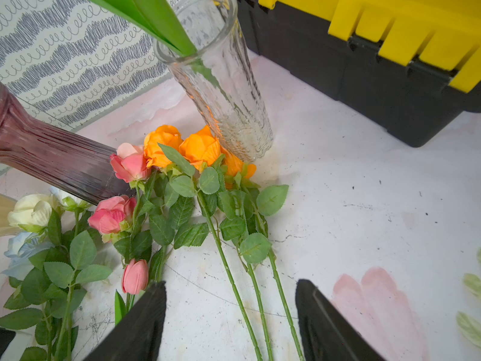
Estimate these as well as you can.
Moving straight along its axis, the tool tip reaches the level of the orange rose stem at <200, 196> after 195 mm.
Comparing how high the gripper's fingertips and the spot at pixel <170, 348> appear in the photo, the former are higher.
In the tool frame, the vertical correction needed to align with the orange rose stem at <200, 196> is 72 mm down.
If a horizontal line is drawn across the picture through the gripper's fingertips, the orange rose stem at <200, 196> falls above it.
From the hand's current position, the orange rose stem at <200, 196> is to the left.
